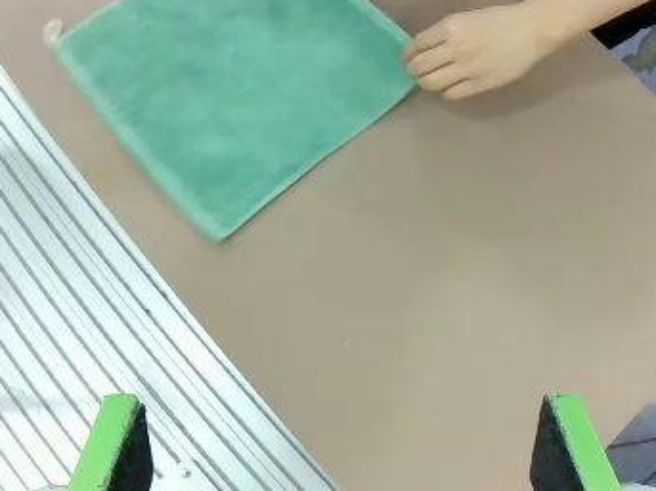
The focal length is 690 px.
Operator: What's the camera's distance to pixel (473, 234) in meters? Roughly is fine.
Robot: 0.75
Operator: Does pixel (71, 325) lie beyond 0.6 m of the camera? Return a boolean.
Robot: true
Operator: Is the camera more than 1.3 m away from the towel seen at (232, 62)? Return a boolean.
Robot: false
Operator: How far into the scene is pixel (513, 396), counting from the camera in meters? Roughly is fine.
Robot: 0.70
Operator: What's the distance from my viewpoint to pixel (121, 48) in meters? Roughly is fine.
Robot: 0.80
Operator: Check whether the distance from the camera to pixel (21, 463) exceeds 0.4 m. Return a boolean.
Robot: true
